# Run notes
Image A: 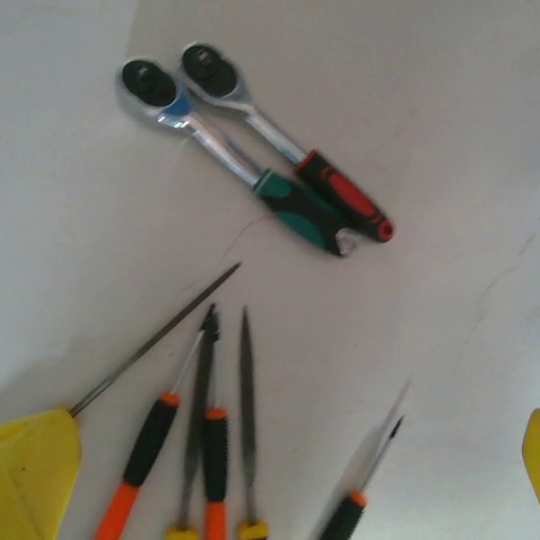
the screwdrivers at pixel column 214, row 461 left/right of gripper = left
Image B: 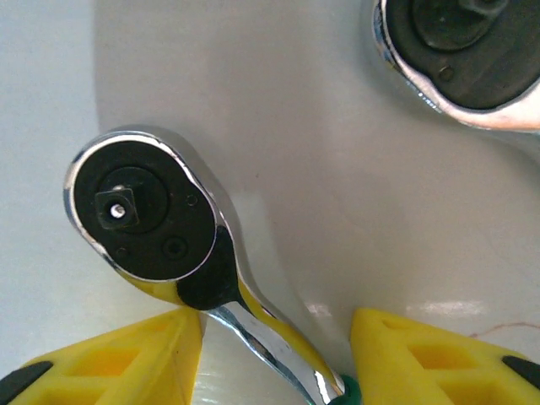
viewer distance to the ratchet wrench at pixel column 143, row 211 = 3 inches
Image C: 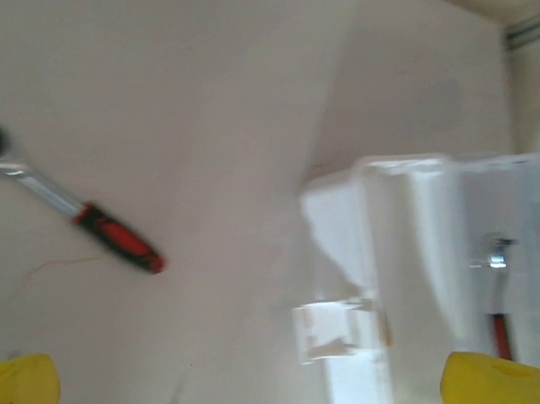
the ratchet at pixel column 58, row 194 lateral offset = left by 5 inches
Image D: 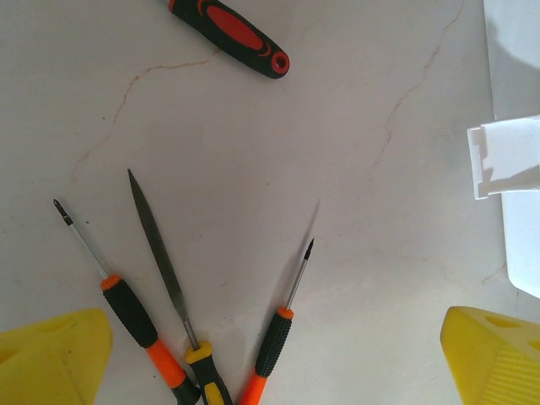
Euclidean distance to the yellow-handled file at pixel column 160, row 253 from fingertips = 5 inches
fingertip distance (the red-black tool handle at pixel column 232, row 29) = 6 inches
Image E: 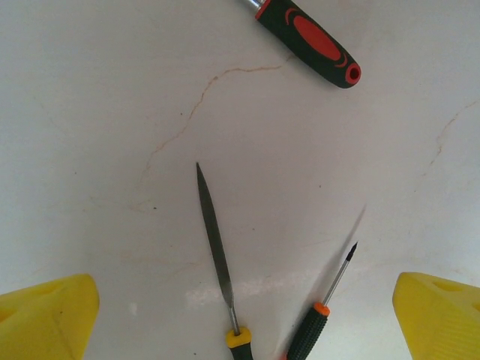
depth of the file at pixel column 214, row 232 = 7 inches
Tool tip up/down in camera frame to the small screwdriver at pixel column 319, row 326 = down
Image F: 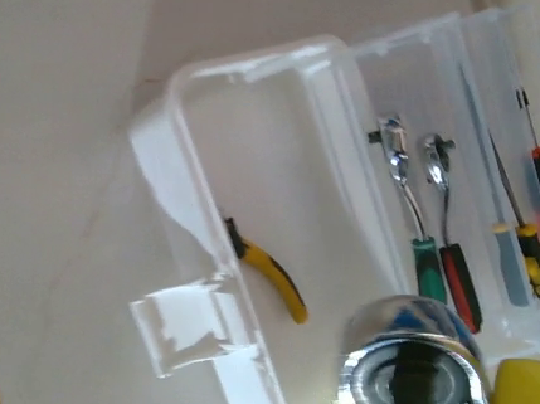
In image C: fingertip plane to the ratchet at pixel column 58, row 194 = 6 inches
